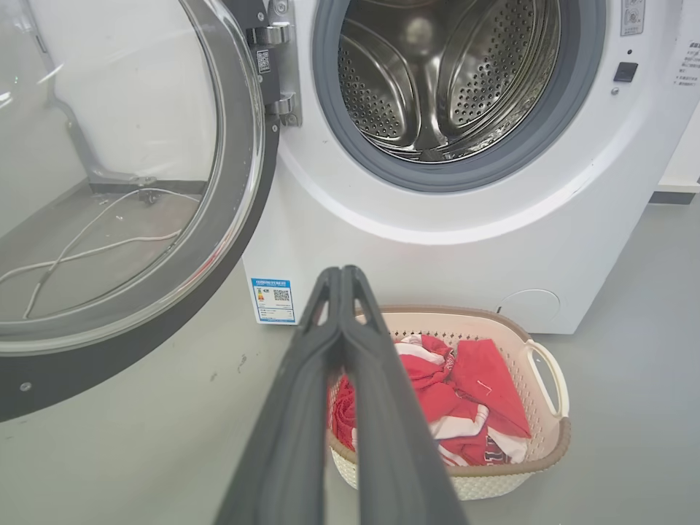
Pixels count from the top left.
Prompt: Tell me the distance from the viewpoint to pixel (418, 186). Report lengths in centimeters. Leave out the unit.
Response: 51.4

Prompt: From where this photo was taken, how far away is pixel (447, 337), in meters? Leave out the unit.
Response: 0.583

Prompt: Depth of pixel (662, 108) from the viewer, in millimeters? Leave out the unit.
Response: 405

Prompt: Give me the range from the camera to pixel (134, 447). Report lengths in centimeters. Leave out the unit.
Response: 54.8

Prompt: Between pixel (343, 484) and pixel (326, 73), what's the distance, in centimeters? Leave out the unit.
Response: 54.0

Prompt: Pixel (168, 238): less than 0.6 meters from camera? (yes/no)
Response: Yes

